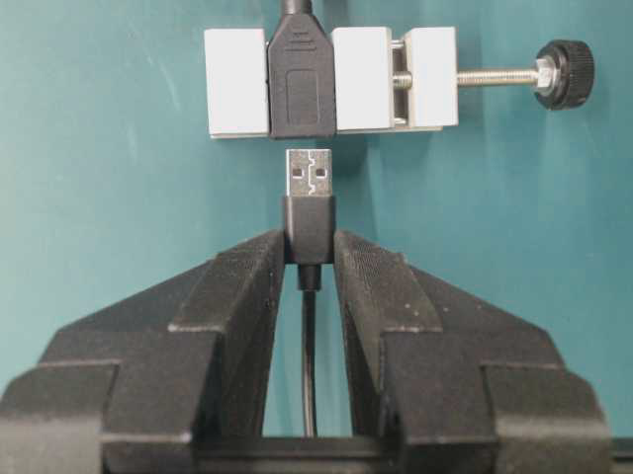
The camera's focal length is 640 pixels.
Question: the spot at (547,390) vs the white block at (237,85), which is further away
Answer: the white block at (237,85)

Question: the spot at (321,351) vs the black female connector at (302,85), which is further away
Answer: the spot at (321,351)

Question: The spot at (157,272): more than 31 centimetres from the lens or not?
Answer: no

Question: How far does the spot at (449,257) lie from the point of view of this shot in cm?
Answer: 19.3 centimetres

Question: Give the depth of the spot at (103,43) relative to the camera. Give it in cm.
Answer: 17.5 centimetres

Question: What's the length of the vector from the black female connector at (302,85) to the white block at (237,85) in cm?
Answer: 1.6 centimetres

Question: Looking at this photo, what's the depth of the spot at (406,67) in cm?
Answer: 17.4 centimetres

